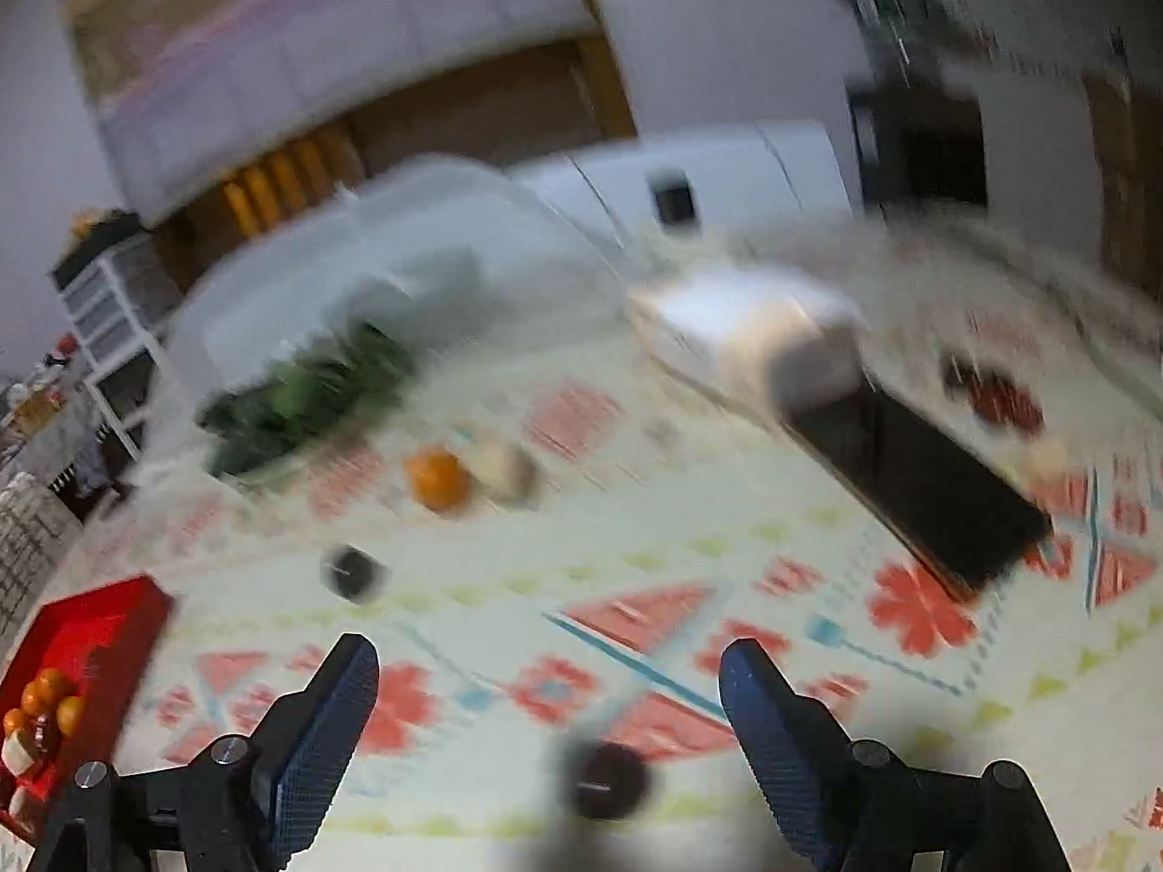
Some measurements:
**Which way should I push the small orange at (436, 474) to get it closer to the phone: left or right, from the camera's view?**
right

**If the small orange at (436, 474) tows the phone behind it, which way is the pair heading in the image, right or left?**
left

**In a y-up frame laid over the photo, is the y component of the offset vector from the small orange at (436, 474) toward the dark round fruit at (609, 774) positive or negative?**
negative

**If this were one lens of a stereo pair, which would show the larger disparity between left and right images: the small orange at (436, 474) or the phone?**
the phone

**If a second camera were placed far out along the first camera's view direction, facing back at it, which object would it see as closer, the phone or the small orange at (436, 474)?**
the small orange

